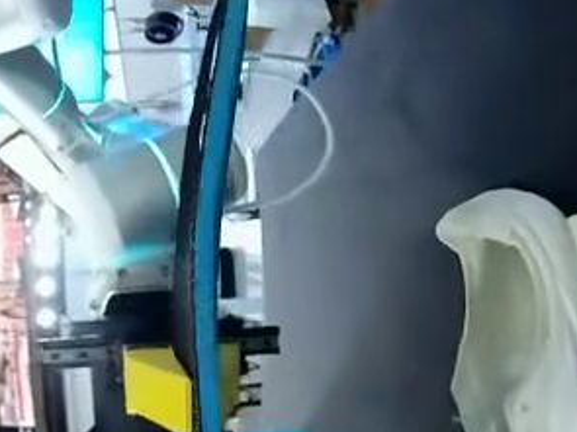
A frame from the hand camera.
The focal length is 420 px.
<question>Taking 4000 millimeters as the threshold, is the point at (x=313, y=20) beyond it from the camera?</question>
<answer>No</answer>
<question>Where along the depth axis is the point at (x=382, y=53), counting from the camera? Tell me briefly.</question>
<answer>505 millimeters.</answer>
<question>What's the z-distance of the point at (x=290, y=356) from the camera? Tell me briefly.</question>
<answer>Roughly 824 millimeters.</answer>
